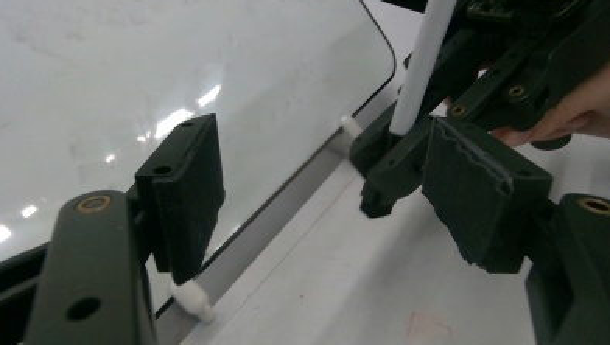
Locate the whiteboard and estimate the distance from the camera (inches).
column 129, row 70, 7.6 inches
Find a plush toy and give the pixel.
This image doesn't seem to have a plush toy in it.
